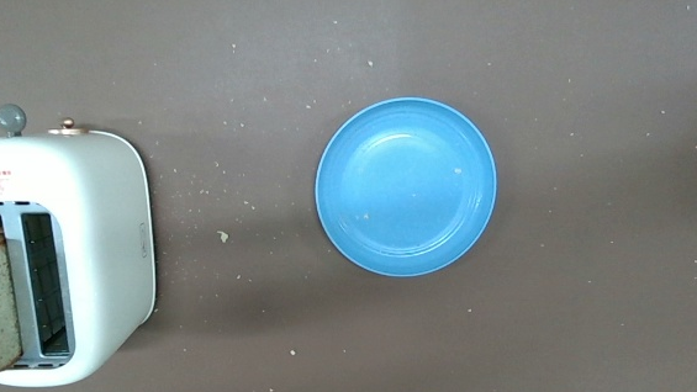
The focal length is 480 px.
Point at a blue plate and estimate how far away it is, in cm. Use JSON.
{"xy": [407, 174], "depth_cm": 53.9}
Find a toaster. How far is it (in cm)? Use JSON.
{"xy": [64, 190], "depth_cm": 38.8}
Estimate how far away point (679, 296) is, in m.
0.577
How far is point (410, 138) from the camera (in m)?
0.529
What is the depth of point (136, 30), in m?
0.511
